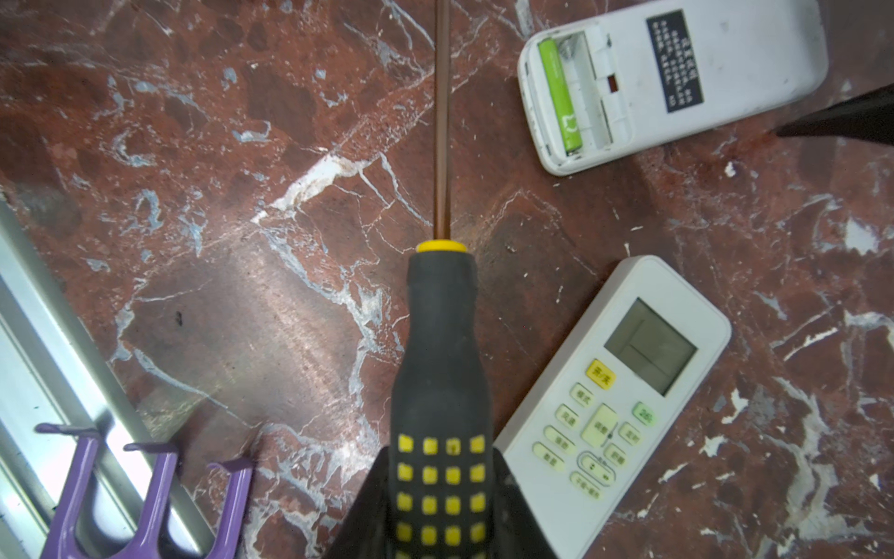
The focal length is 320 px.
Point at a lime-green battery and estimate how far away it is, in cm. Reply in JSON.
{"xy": [547, 47], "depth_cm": 12.9}
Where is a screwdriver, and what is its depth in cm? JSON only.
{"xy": [442, 472], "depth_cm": 6.2}
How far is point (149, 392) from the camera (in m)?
0.136
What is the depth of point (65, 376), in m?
0.132
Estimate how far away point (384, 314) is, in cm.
14.3
